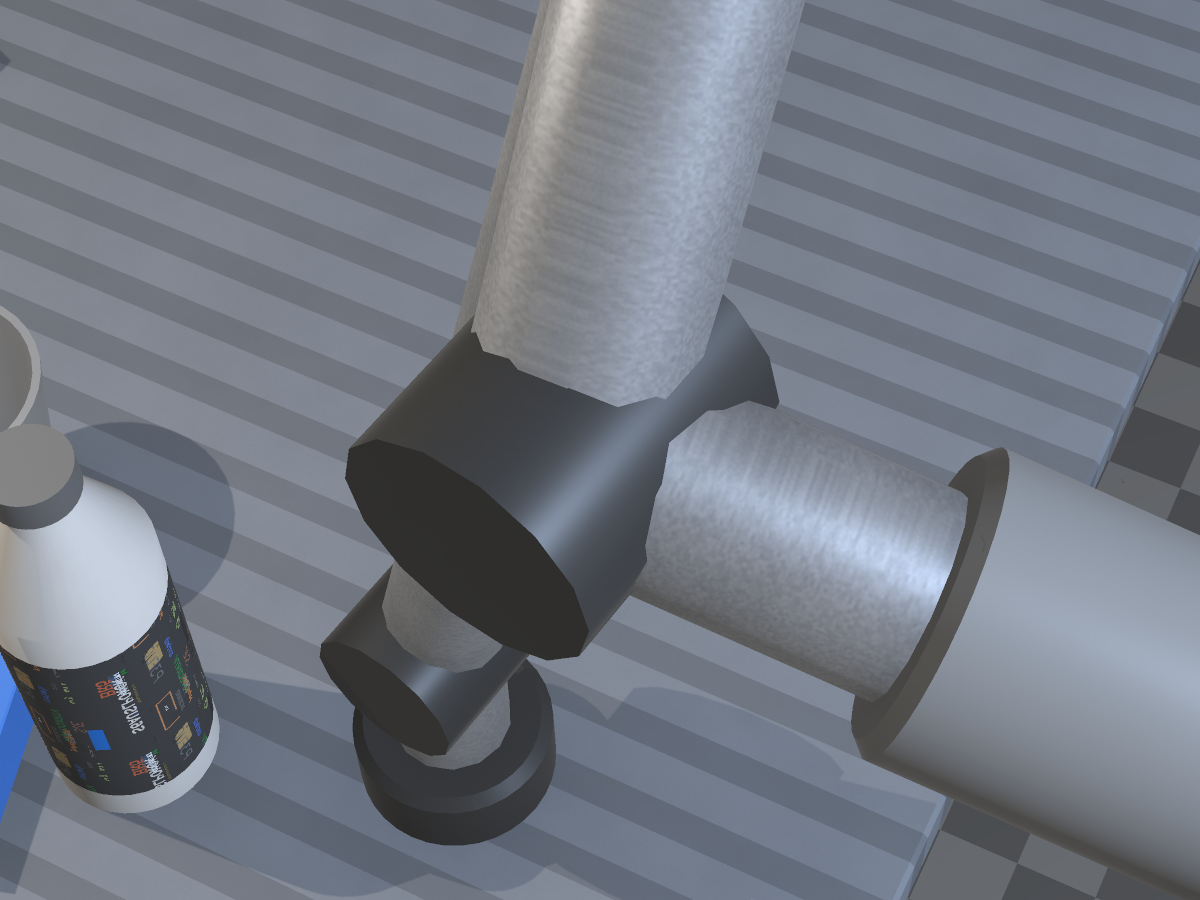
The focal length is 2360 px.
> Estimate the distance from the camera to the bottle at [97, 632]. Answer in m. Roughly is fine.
0.74 m
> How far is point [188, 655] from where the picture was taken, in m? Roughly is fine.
0.81 m
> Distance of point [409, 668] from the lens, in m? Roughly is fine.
0.74 m
